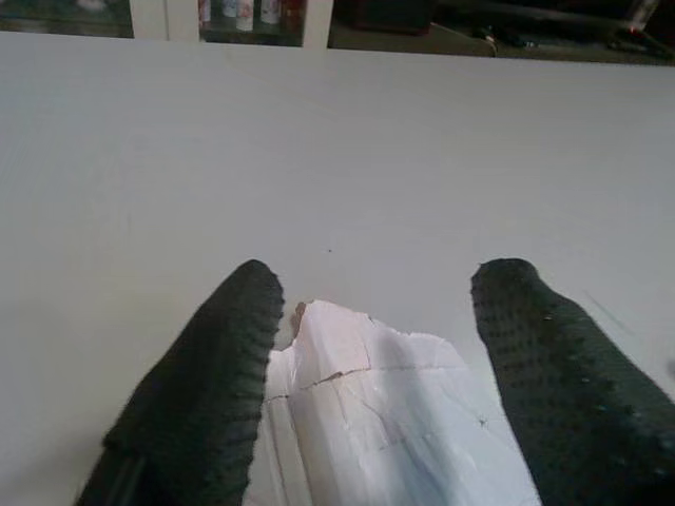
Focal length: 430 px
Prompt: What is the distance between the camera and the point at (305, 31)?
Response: 85.3 centimeters

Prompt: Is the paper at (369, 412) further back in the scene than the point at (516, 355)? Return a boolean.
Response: True

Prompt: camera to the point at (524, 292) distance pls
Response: 8.0 centimeters

